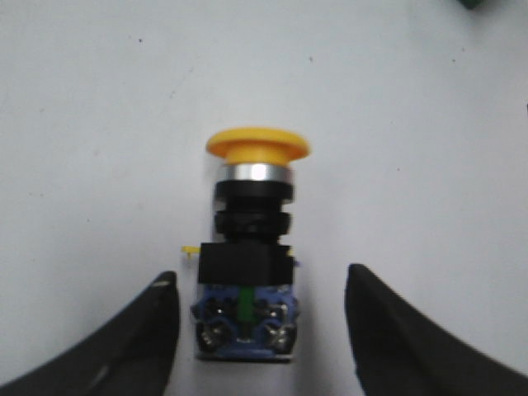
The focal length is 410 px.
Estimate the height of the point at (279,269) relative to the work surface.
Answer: 3.9 cm.
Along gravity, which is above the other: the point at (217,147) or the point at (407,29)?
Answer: The point at (217,147).
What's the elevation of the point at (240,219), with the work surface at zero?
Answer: 3.5 cm.
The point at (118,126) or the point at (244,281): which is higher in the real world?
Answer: The point at (244,281).
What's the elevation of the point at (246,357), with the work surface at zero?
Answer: 4.0 cm.
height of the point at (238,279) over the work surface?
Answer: 4.0 cm.
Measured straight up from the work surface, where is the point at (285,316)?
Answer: 4.0 cm.
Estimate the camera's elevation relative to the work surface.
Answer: 16.7 cm.
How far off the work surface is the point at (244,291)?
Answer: 4.0 cm.
